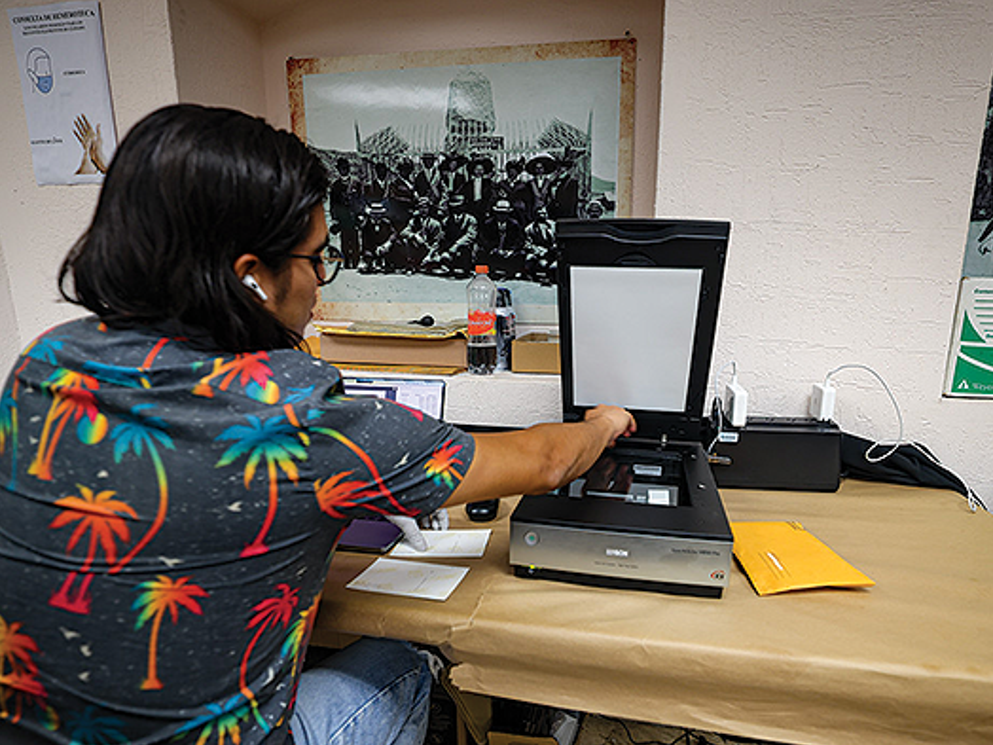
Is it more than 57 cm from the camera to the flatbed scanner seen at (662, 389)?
Yes
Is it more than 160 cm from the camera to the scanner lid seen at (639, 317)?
No
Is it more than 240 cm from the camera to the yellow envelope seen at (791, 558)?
No
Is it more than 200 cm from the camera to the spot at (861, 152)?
No
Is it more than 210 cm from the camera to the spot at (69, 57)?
No
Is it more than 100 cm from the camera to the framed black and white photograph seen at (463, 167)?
Yes
